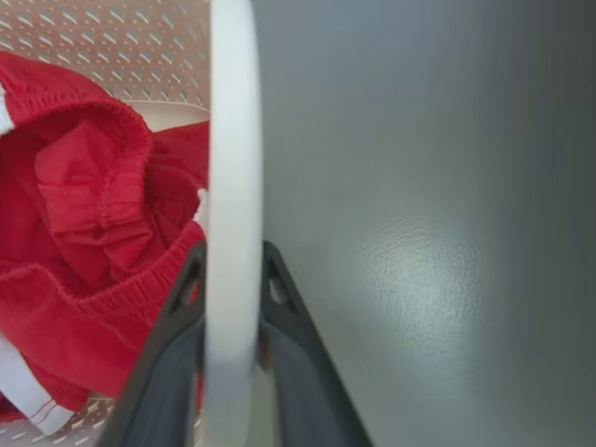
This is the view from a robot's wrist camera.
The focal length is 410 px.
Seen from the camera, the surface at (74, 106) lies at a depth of 15.6 centimeters.
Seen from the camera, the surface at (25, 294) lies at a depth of 16.4 centimeters.
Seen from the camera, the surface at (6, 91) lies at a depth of 14.3 centimeters.
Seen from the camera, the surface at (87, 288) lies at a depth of 16.4 centimeters.
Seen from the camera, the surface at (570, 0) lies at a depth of 25.4 centimeters.
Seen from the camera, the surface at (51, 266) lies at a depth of 15.9 centimeters.
